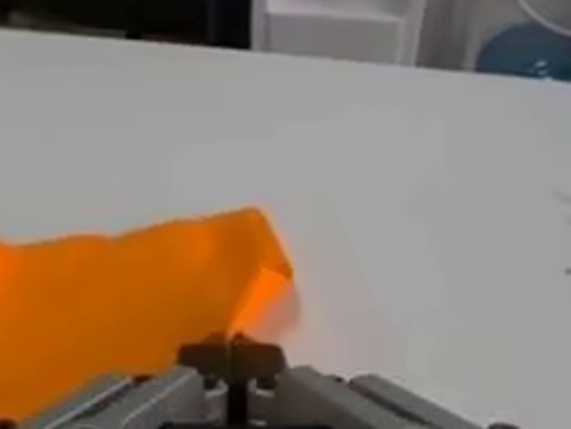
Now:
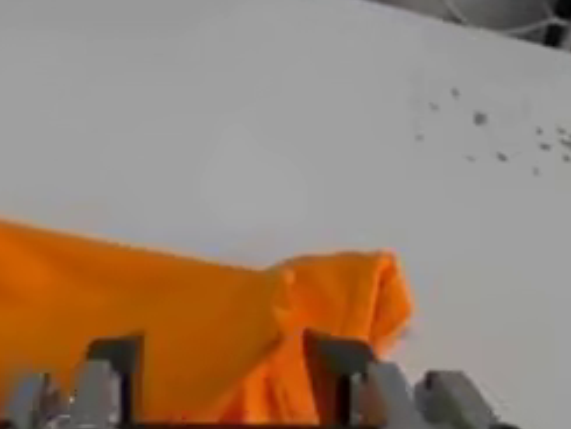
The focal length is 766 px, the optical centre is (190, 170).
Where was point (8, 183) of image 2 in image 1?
out of view
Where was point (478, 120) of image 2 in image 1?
out of view
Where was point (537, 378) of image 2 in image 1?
out of view
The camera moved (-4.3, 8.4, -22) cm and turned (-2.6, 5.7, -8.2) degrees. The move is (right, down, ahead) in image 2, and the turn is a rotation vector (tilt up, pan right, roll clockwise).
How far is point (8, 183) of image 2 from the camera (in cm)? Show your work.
Match in image 1: out of view, so can't triangulate
Depth ≈ 35.5 cm
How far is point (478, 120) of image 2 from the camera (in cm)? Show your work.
Match in image 1: out of view, so can't triangulate
Depth ≈ 47.9 cm
